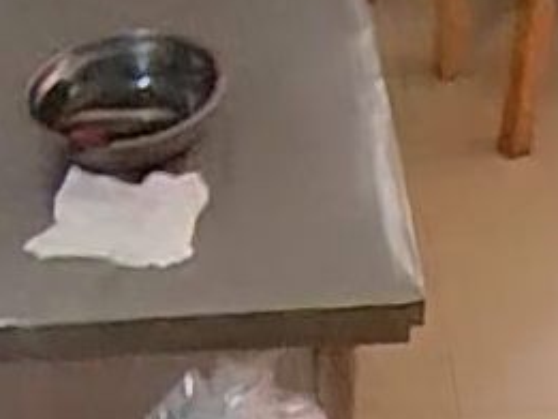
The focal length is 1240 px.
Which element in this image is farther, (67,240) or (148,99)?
(148,99)

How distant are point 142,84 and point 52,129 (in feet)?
0.39

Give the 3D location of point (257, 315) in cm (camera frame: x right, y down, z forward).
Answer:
(-1.9, 9.3, 108.7)

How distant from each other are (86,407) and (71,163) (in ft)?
1.58

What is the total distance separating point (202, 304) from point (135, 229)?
0.11 metres

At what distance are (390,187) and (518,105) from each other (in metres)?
1.41

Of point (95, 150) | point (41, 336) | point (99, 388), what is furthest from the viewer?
point (99, 388)

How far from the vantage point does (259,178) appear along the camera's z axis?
3.984ft

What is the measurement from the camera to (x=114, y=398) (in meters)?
1.59

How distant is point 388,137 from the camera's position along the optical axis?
4.185 ft

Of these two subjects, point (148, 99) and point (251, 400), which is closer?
point (251, 400)

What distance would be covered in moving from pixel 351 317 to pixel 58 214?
30.6 cm

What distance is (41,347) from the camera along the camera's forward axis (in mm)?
1091

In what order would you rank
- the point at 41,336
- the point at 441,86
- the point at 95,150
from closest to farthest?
the point at 41,336 < the point at 95,150 < the point at 441,86

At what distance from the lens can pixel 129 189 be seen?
121.5cm

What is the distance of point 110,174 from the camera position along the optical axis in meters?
1.22

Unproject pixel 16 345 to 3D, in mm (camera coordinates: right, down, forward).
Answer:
(-235, 121, 1096)

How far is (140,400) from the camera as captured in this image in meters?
1.58

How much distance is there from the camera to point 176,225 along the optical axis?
116.4 cm

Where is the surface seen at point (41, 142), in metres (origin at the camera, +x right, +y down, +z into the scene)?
(-0.246, -0.070, 1.282)

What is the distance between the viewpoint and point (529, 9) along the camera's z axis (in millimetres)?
2508

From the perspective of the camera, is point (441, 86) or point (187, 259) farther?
point (441, 86)
